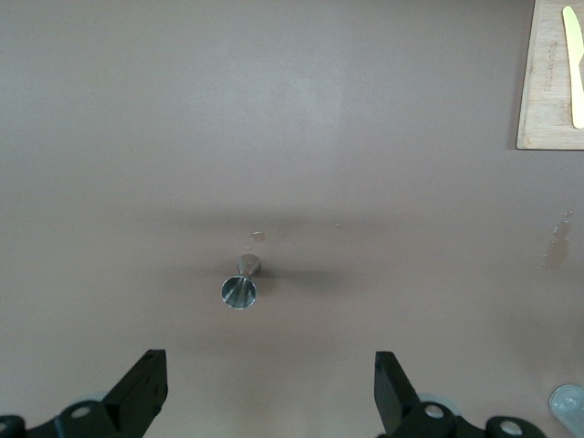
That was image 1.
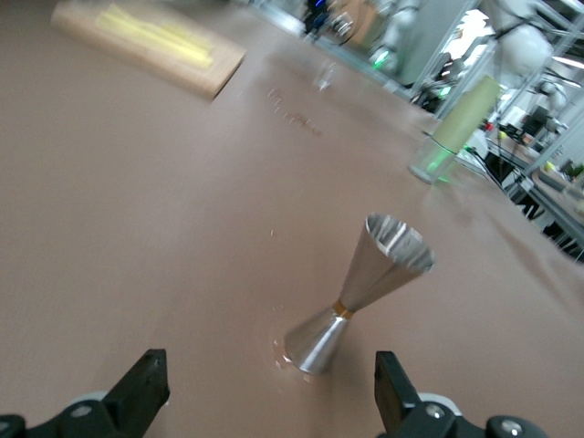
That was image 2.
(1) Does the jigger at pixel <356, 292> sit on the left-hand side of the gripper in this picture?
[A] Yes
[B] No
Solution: B
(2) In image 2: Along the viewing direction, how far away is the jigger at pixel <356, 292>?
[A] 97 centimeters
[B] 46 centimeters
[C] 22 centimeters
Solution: C
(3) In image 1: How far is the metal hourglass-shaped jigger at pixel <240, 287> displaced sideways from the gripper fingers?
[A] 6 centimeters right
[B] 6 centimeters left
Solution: B
